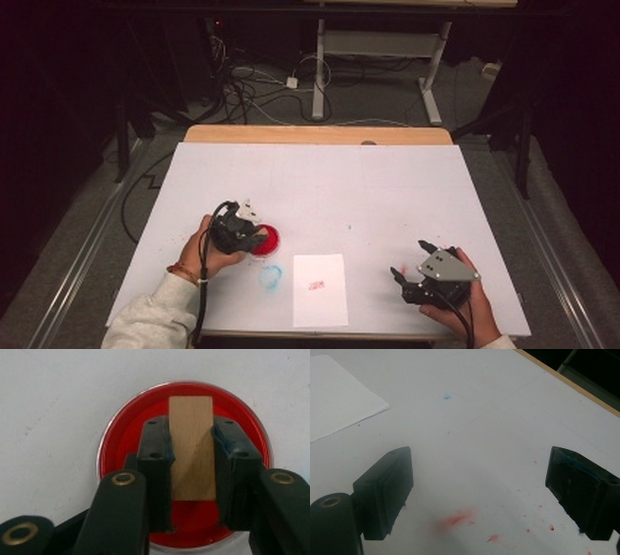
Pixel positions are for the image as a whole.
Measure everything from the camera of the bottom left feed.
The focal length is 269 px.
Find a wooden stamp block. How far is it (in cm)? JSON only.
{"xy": [193, 447], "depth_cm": 10.1}
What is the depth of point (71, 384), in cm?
14.8
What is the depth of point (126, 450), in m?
0.125
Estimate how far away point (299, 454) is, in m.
0.132
